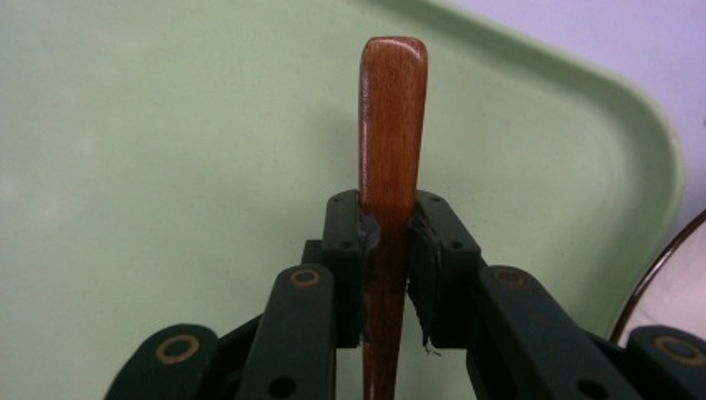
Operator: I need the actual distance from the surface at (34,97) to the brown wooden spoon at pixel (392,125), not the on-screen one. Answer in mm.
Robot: 174 millimetres.
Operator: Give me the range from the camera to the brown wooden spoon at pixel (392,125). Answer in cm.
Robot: 7.9 centimetres.
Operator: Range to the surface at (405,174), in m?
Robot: 0.084 metres.
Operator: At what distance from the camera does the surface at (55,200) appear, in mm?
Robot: 155 millimetres.
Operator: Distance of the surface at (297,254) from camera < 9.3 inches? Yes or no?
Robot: Yes.
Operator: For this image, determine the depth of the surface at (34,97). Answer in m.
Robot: 0.161 metres.
